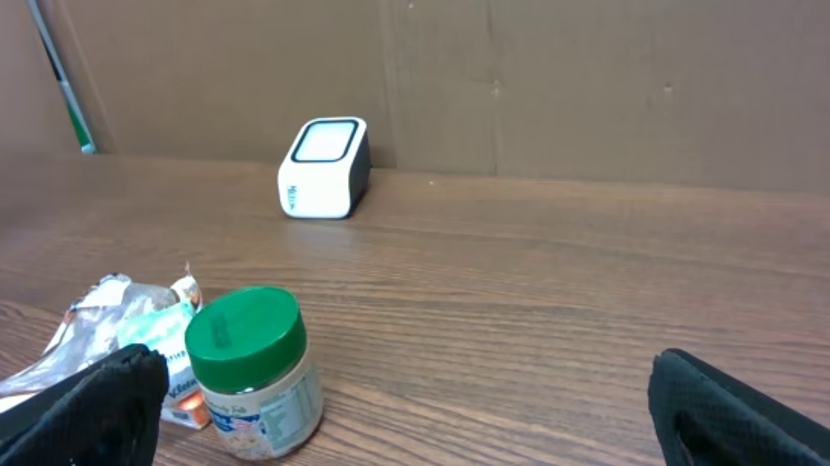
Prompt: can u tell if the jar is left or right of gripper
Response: left

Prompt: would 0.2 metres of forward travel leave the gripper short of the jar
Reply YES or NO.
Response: NO

